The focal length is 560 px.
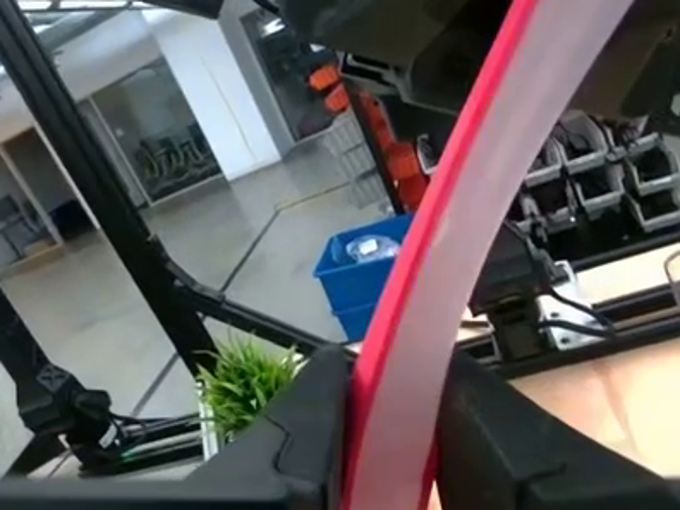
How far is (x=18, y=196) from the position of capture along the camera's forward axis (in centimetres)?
494.4

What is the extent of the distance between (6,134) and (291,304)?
11.228 ft

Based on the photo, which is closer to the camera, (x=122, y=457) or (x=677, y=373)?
(x=677, y=373)

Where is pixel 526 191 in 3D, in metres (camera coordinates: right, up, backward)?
(0.737, 0.251, -2.221)

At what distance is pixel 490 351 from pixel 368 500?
605 mm

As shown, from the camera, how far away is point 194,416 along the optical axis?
79.0 cm

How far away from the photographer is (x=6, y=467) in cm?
222.4

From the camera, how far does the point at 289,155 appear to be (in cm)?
580.5

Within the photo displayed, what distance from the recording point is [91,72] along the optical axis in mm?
5033

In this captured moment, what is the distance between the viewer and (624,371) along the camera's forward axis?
1.835 feet

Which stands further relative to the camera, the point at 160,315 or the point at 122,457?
the point at 122,457

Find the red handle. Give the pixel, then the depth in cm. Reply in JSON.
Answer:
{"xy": [394, 397], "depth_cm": 7.6}

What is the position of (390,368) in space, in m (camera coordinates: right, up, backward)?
(0.007, -0.016, -0.075)

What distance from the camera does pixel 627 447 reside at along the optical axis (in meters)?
0.48

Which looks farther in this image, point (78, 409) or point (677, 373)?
point (78, 409)

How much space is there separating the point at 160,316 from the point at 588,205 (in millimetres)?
1951

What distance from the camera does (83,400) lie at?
745mm
